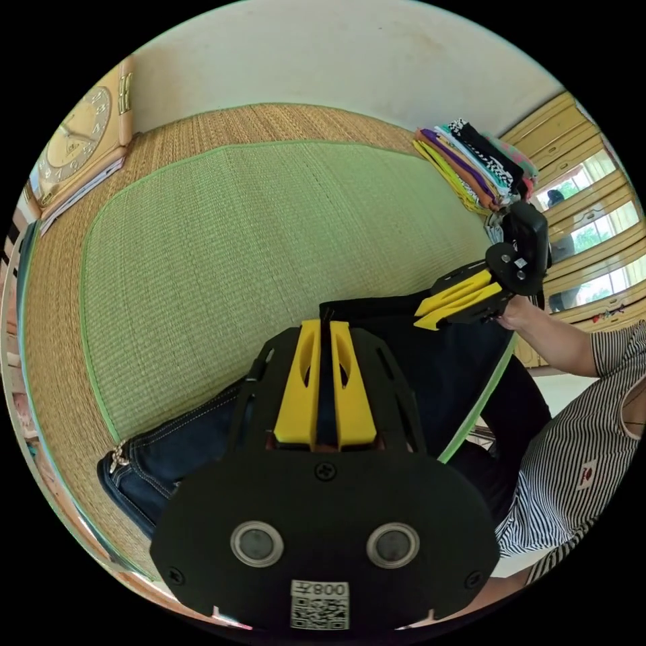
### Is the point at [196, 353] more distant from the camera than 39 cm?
nope

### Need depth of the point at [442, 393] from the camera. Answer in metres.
I'd estimate 0.383 m.

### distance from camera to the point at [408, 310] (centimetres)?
I'd estimate 36.9 cm.

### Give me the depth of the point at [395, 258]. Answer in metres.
0.413 m or so.

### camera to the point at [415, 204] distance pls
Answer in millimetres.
Its depth is about 494 mm.

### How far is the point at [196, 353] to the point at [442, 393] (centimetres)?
~50.8 cm

